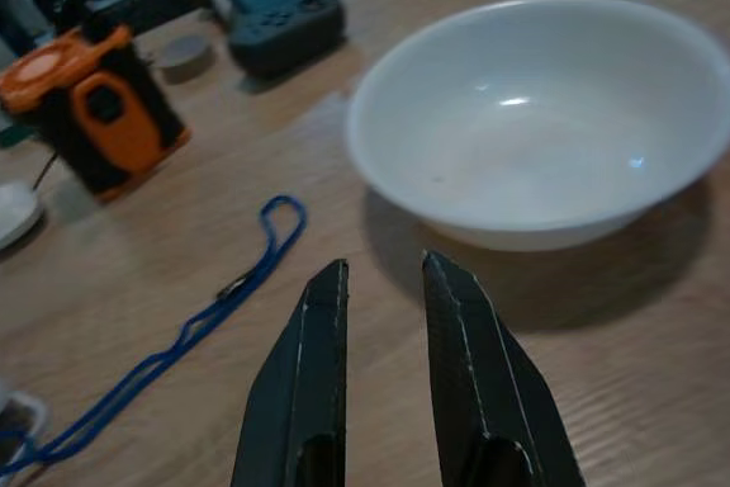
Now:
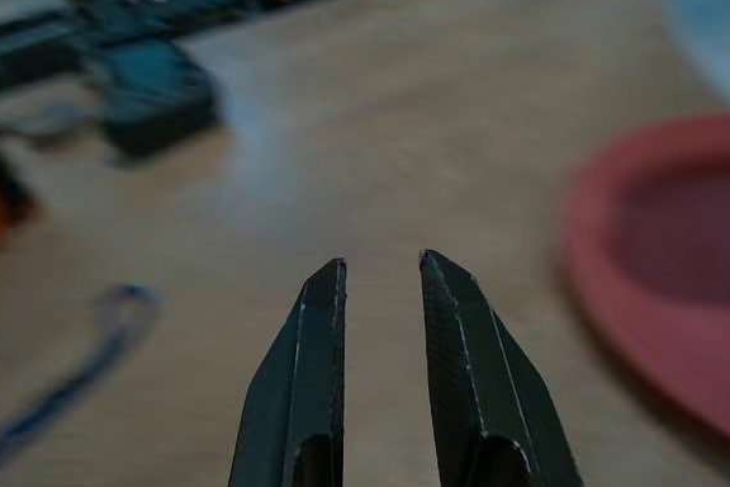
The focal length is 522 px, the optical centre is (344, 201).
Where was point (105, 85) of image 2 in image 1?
[228, 12]
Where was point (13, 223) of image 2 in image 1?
[165, 148]
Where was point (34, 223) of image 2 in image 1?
[182, 147]
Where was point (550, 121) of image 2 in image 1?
[712, 3]
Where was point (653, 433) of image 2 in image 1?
out of view
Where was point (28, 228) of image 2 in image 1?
[178, 151]
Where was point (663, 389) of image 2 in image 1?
out of view
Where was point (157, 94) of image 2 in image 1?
[282, 14]
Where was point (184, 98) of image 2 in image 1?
[308, 16]
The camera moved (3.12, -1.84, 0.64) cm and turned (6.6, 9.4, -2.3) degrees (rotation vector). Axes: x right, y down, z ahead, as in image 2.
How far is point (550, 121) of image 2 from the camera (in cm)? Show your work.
Same point in image 1: (712, 3)
Lens distortion: small
With the camera's turn undone = (712, 3) rotated by (-6.6, -9.4, 2.3) degrees = (592, 95)
Parallax in x = 592 - 550 = 42 px
Pixels from centre = 592 - 344 = 248 px
Depth = (focal length × move right - pixels from centre × move ahead) / parallax = (522 × 3.12 - 248 × 0.64) / 42 = (1628.64 - 158.72) / 42 = 1469.92 / 42 = 35.0 cm
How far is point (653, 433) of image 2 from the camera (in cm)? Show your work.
Same point in image 1: out of view, so can't triangulate
Estimated depth ≈ 18.5 cm
